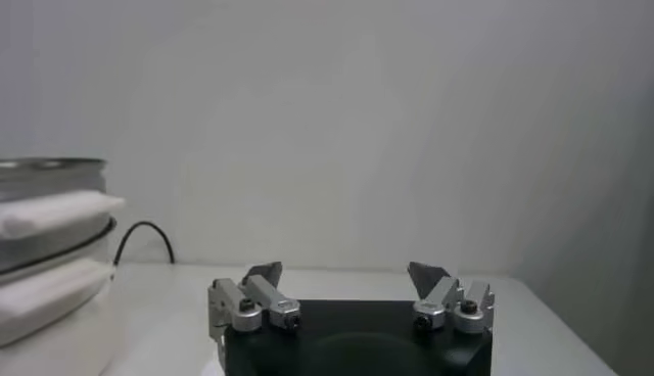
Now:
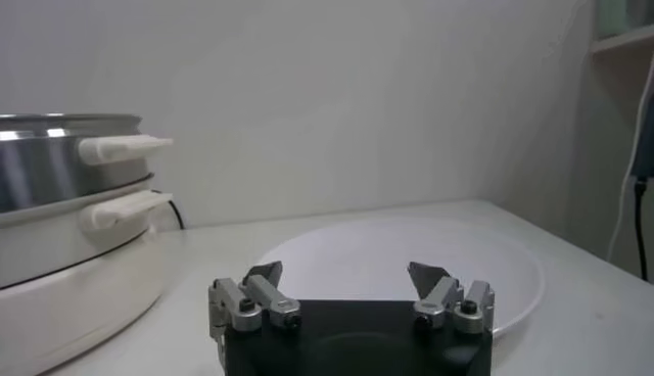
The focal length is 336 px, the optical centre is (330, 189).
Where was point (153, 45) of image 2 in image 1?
[162, 64]
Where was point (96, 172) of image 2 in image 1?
[4, 246]
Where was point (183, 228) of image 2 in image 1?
[173, 261]
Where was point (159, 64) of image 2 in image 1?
[166, 85]
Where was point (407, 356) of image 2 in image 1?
on the gripper
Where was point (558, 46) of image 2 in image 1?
[635, 105]
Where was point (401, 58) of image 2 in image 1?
[434, 103]
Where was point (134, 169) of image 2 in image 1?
[76, 230]
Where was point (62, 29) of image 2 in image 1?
[74, 40]
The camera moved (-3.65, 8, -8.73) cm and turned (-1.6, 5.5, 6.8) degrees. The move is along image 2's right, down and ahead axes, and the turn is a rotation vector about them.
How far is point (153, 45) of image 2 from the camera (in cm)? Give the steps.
In image 1: (162, 64)
Lens distortion: small
Corrected for the turn = (162, 64) rotated by (1.6, -5.5, -6.8) degrees = (102, 70)
Disparity in x = 102 − 153 = -51 px
Pixels from centre = 102 − 330 = -228 px
Depth = (focal length × move right − pixels from centre × move ahead) / disparity = (336 × (-3.65) − (-228) × (-8.73)) / (-51) = (-1226.4 − 1990.44) / (-51) = -3216.84 / (-51) = 63.1 cm
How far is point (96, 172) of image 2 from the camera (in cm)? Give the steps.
In image 1: (4, 246)
Lens distortion: small
Corrected for the turn = (4, 246) rotated by (1.6, -5.5, -6.8) degrees = (-53, 286)
Disparity in x = -53 − 96 = -149 px
Pixels from centre = -53 − 330 = -383 px
Depth = (focal length × move right − pixels from centre × move ahead) / disparity = (336 × (-3.65) − (-383) × (-8.73)) / (-149) = (-1226.4 − 3343.59) / (-149) = -4569.99 / (-149) = 30.7 cm
